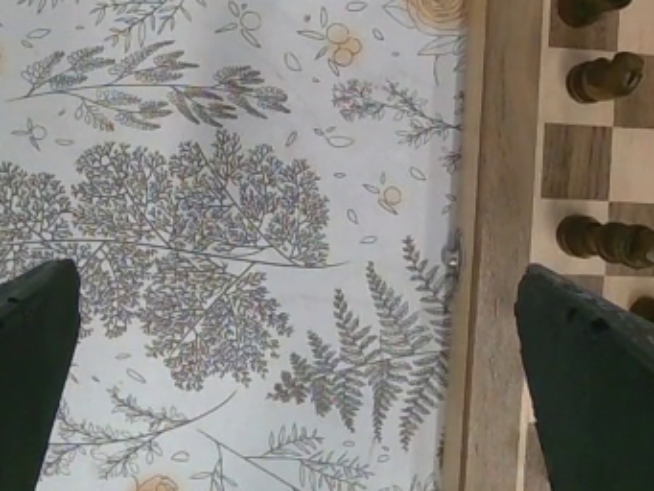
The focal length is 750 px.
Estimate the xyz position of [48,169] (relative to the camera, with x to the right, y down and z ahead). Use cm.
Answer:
(-11.2, -3.1, 29.6)

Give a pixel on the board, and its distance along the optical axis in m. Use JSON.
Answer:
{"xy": [490, 292], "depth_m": 0.307}

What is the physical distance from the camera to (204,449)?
1.049 ft

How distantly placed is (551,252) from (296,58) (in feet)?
0.433

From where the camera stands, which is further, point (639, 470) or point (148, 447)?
point (148, 447)

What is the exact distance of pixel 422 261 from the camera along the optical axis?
1.072 ft

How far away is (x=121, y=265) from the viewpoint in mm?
306

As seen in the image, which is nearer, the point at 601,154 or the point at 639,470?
the point at 639,470

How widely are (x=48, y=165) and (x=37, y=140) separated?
0.036ft

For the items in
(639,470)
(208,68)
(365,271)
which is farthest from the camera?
(365,271)

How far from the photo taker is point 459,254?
12.60 inches

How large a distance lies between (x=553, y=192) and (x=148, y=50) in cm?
17.5

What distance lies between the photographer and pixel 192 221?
30.8 cm

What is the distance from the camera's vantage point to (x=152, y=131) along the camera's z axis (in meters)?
0.301

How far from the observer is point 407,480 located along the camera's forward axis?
336 millimetres

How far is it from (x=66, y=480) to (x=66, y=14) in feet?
0.625

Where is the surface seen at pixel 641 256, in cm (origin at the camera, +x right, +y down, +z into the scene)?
(10.7, 0.3, 25.9)

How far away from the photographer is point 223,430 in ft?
1.050
